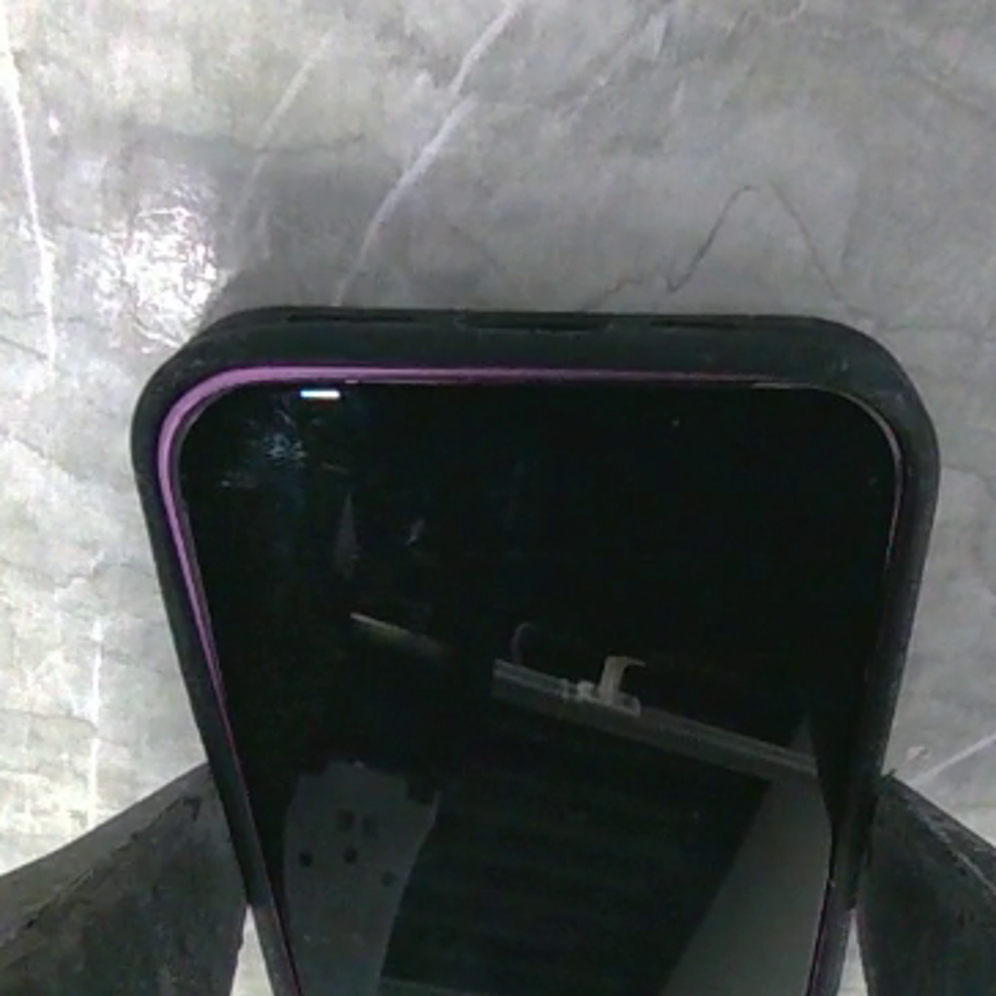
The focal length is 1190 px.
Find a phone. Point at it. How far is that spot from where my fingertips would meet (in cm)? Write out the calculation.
Where the fingertips would meet: pixel (561, 792), depth ≈ 14.9 cm
Phone: pixel (537, 529), depth ≈ 11.4 cm
Ahead = object depth − fingertip depth = 11.4 − 14.9 = -3.5 cm
Right of the fingertips ≈ -0.1 cm
Down from the fingertips ≈ -2.9 cm
Distance = √(ahead² + right² + down²) = √((-3.5)² + (-0.1)² + (-2.9)²) = 4.5 cm
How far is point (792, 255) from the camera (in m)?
0.108
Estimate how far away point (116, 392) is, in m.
0.117
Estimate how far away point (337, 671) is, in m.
0.125
